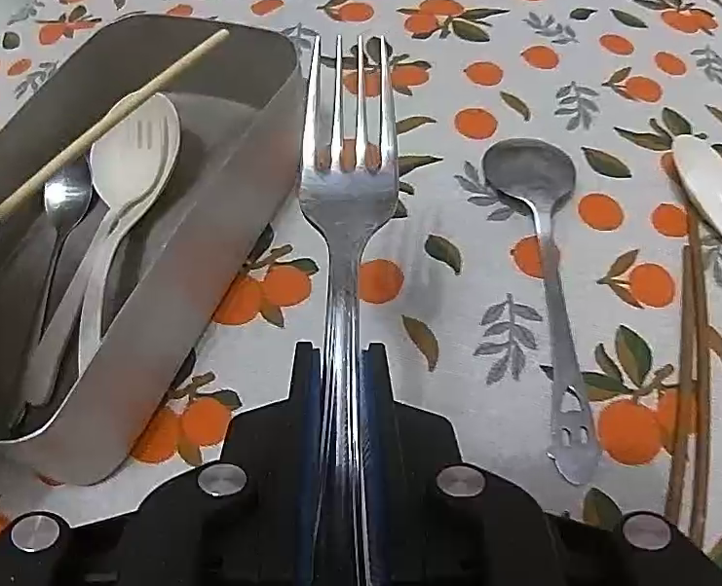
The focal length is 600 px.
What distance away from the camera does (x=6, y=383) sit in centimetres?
22.9

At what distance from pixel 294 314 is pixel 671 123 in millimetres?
220

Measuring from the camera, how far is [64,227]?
10.52 inches

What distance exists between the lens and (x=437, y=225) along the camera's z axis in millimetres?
259

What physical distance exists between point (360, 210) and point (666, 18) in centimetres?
31.2

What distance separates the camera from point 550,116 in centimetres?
28.9

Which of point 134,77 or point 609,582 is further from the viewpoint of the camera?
point 134,77

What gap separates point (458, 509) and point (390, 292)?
16.8 cm

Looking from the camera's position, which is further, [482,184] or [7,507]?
[482,184]

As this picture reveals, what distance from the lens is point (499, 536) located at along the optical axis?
73 millimetres

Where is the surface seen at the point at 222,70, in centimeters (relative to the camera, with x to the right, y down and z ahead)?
(-7.1, -11.3, 28.6)

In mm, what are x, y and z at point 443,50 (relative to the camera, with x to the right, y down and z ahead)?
(49, -138, 321)

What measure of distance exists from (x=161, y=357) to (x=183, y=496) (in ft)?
0.475

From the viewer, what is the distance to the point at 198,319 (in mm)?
231

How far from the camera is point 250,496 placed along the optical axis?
3.18 inches

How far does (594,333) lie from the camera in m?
0.227

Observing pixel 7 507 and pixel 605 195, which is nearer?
pixel 7 507
